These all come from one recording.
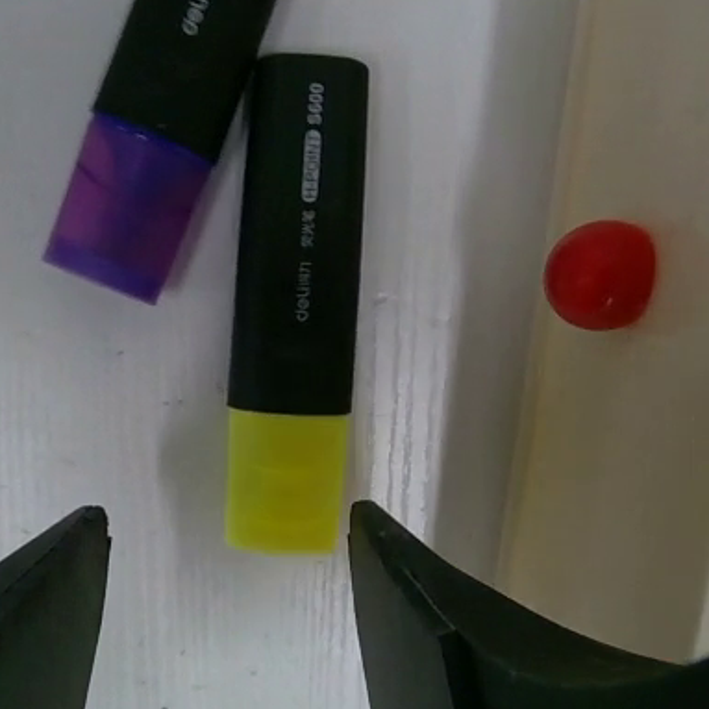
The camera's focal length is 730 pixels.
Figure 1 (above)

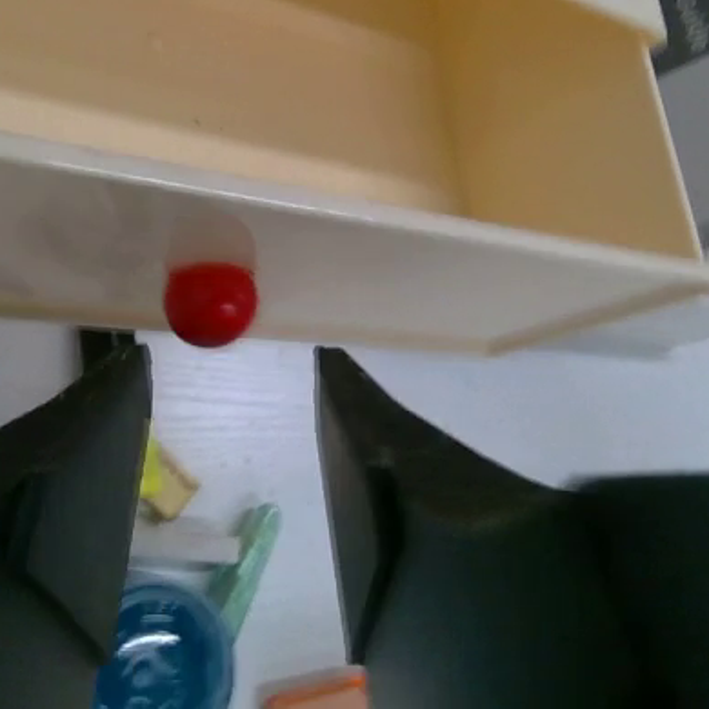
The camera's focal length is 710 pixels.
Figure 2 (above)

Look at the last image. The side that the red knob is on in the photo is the left.
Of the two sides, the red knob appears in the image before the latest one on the right.
